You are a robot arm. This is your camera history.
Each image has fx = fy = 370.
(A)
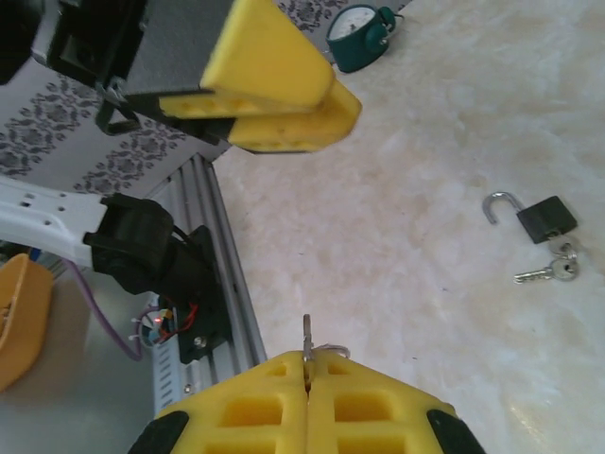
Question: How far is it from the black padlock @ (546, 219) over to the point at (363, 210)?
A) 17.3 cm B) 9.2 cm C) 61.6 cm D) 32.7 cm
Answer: A

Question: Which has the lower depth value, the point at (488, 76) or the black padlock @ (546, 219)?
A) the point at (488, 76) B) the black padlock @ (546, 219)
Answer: B

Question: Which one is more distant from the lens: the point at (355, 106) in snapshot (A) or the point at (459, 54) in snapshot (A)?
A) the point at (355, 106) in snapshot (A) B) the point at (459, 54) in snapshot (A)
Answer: B

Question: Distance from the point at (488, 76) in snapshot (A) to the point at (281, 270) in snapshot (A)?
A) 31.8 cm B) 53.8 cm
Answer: A

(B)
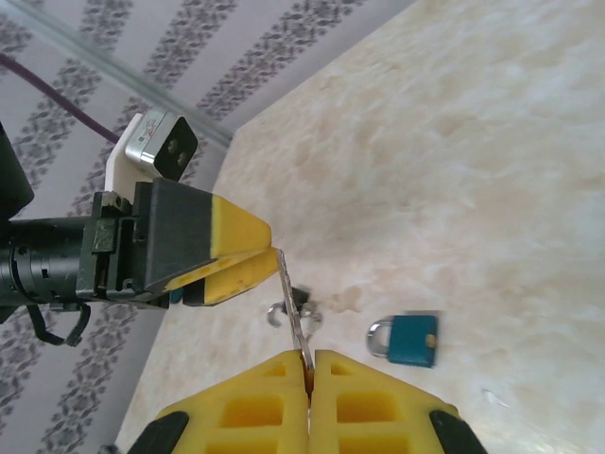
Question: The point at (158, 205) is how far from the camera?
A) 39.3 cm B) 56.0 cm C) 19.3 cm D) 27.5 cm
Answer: C

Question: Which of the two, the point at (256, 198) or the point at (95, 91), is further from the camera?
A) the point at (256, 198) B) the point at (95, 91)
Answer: B

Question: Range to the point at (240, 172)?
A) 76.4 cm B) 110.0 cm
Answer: A

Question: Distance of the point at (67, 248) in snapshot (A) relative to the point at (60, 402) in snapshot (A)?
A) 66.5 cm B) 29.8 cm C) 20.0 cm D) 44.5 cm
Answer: B

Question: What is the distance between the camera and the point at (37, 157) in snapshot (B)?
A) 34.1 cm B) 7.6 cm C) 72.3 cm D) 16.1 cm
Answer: C

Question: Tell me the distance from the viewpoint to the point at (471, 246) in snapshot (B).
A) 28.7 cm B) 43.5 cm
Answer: A

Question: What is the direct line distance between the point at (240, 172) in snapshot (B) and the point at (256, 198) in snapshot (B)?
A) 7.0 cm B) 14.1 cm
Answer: B

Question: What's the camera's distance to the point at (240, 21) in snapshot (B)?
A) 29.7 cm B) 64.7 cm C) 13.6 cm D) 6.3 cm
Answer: B

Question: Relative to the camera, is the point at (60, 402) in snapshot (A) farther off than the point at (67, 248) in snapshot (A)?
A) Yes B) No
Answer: A

